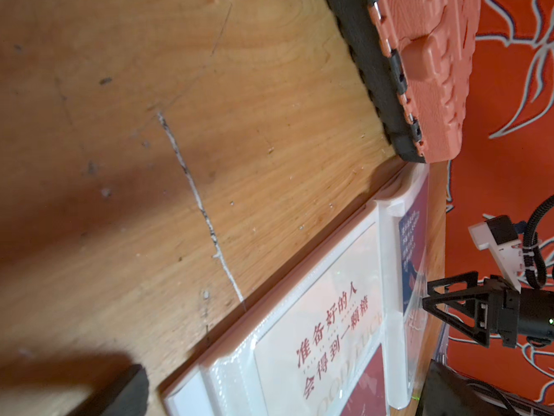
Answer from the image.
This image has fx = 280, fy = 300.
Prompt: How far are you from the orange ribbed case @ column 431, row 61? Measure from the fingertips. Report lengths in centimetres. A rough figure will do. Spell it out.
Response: Nineteen centimetres.

